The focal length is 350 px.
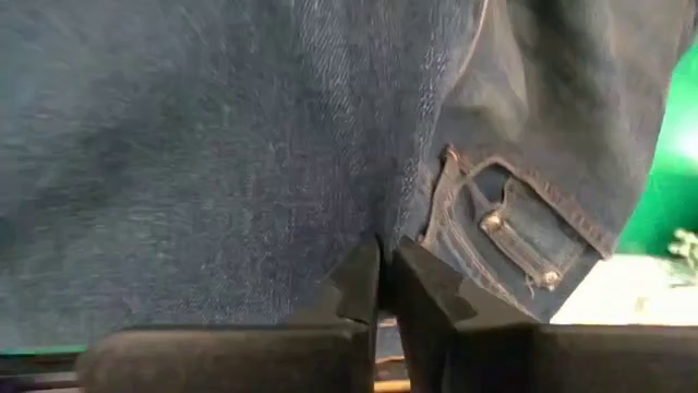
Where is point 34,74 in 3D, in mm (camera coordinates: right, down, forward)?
(-131, -51, 145)

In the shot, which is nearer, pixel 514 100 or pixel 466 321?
pixel 466 321

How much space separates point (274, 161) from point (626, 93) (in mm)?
209

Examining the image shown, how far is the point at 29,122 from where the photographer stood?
147 mm

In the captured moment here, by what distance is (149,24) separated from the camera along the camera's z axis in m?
0.15

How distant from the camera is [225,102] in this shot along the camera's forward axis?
16.0 centimetres

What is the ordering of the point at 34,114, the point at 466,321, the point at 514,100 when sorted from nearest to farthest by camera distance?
1. the point at 466,321
2. the point at 34,114
3. the point at 514,100

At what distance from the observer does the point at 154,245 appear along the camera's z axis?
6.54 inches

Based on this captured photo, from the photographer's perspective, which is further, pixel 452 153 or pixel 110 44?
pixel 452 153

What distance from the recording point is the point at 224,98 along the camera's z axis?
0.524 ft

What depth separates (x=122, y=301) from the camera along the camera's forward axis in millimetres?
169

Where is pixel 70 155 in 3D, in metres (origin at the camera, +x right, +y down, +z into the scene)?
(-0.123, -0.019, 0.154)

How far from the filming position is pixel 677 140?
0.28m

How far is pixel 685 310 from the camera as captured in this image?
0.35 m

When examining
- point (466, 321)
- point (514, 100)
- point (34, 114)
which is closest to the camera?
point (466, 321)

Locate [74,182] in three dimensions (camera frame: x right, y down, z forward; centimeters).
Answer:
(-12.4, -0.7, 15.7)

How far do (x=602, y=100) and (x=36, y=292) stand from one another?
315 millimetres

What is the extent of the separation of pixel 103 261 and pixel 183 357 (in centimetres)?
16.5

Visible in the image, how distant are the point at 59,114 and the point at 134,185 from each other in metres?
0.04

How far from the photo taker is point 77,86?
14.9 cm

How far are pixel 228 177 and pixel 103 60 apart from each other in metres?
0.07

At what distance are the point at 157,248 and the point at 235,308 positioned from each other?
4.8cm
